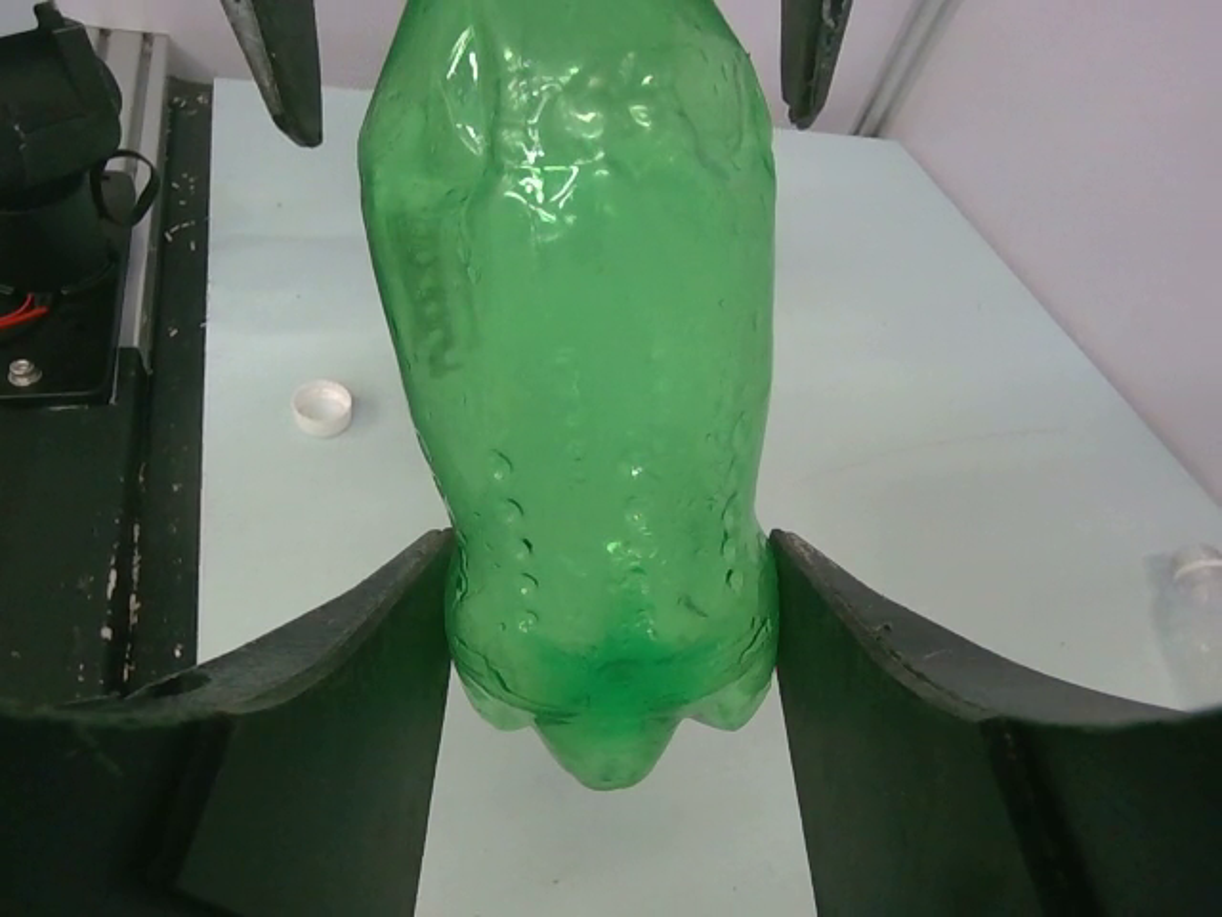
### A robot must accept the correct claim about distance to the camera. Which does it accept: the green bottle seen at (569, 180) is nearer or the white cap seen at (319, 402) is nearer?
The green bottle is nearer.

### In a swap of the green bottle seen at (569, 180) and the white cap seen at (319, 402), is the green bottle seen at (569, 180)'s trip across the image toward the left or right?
Left.

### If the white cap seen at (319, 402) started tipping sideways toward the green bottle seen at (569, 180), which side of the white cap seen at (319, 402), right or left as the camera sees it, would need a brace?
Right.

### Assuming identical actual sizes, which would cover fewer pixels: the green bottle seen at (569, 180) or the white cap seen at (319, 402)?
The white cap.

